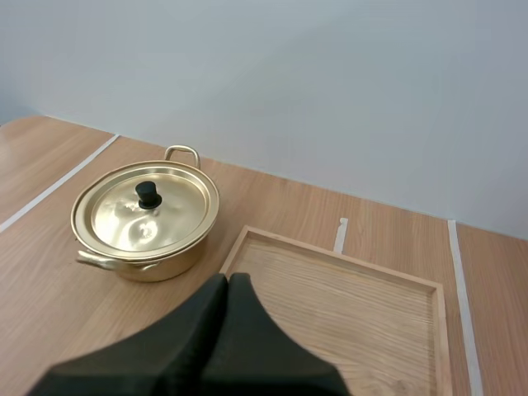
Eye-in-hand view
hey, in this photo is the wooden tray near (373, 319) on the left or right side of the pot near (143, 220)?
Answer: Right
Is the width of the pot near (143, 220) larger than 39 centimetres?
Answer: No
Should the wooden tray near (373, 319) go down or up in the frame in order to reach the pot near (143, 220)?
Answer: Up
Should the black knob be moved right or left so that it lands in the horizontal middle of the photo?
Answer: Right
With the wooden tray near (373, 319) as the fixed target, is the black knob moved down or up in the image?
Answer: Down
